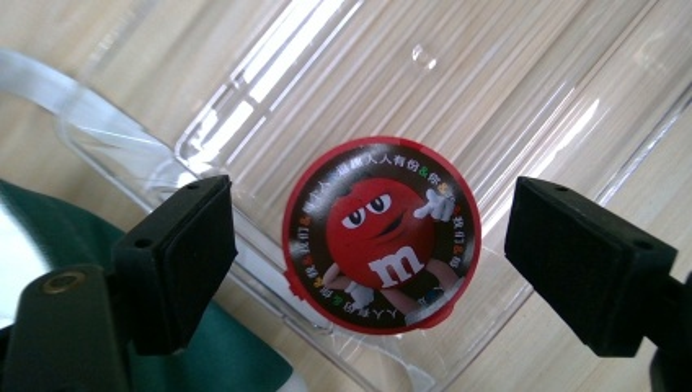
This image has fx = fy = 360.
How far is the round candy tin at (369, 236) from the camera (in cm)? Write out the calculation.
Actual size ≈ 5.3 cm
Edges: (283, 236), (480, 236)
Size in the image = 480 - 283 = 197 px
Distance = focal length · actual size / size in the image = 360 · 5.3 / 197 = 9.7 cm
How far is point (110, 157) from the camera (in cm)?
19.4
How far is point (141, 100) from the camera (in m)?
0.195
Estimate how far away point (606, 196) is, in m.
0.192
